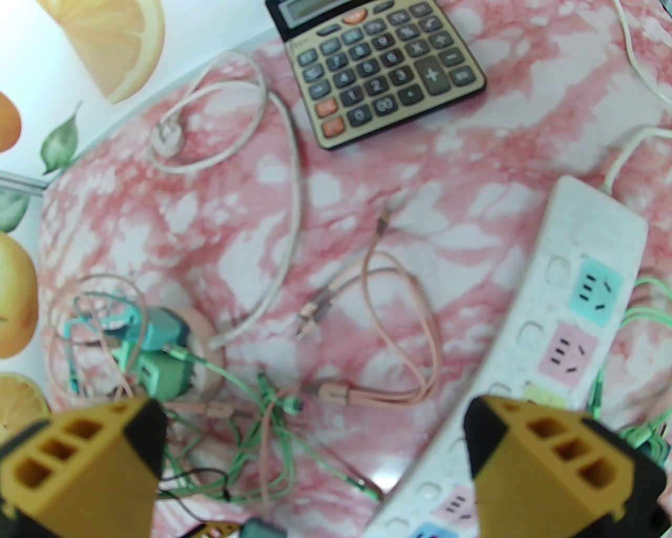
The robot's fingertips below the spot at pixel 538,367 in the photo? Yes.
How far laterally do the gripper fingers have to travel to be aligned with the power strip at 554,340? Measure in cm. 14.0 cm right.
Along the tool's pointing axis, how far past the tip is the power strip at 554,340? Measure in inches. ~2.6 in.
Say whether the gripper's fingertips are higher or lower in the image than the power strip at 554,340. Lower.
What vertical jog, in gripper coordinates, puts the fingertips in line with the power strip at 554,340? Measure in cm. 3.7 cm down.
